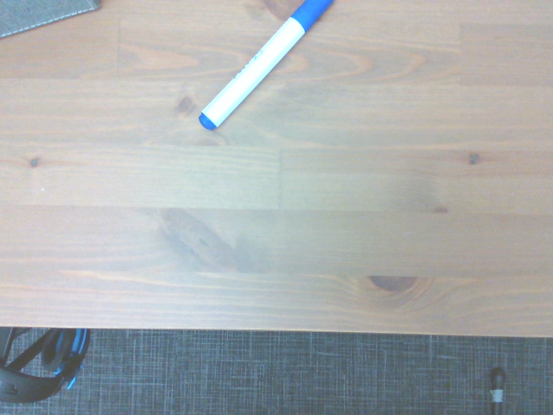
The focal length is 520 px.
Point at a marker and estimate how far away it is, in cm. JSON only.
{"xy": [259, 65], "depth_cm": 36.7}
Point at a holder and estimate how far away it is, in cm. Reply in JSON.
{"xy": [43, 13], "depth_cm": 36.7}
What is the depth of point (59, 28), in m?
0.39
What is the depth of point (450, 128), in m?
0.38
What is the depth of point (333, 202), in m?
0.38
